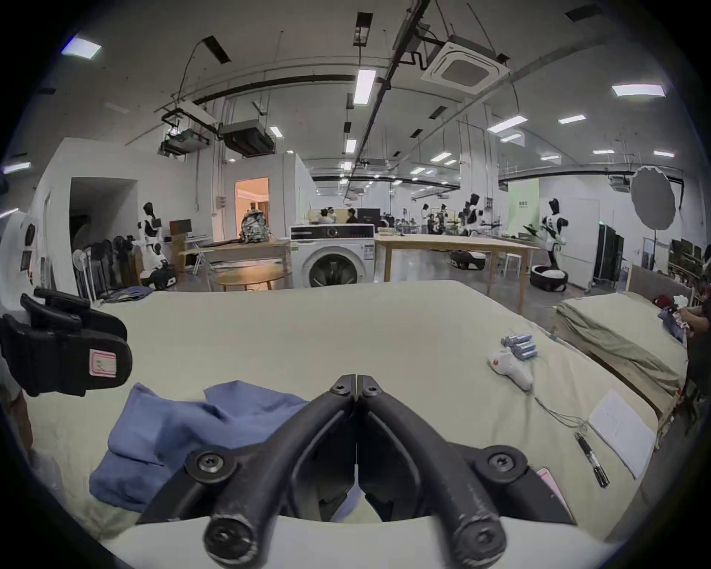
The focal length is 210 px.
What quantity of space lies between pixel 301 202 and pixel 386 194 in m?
3.39

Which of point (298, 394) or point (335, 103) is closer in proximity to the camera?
point (298, 394)

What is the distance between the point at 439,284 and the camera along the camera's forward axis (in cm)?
101.7

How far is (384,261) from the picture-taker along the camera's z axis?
5.302ft

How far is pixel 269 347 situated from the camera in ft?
1.64

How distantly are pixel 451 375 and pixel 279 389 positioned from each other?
0.35 meters

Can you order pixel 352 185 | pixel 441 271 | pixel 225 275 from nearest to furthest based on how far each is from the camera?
pixel 225 275 < pixel 441 271 < pixel 352 185

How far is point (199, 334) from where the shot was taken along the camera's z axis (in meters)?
0.52

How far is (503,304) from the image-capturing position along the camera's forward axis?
222.0 centimetres

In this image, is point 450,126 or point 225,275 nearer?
point 225,275

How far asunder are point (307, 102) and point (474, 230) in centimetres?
661.3

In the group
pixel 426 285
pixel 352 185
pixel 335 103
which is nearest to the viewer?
pixel 426 285

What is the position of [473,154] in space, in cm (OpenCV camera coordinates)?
(370.9, -406.4, 509.3)

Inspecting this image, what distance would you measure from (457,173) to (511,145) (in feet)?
9.10

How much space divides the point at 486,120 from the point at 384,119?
3.94 meters

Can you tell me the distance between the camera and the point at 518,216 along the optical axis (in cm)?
379.2

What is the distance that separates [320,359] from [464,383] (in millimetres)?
321

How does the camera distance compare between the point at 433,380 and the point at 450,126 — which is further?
the point at 450,126

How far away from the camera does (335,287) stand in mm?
984

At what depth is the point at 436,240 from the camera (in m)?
1.55

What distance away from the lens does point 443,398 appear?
335 mm

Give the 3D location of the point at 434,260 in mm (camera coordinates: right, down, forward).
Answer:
(1941, -579, 4932)

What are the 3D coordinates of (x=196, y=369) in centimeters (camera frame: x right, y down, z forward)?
(-37.5, 19.9, 37.7)
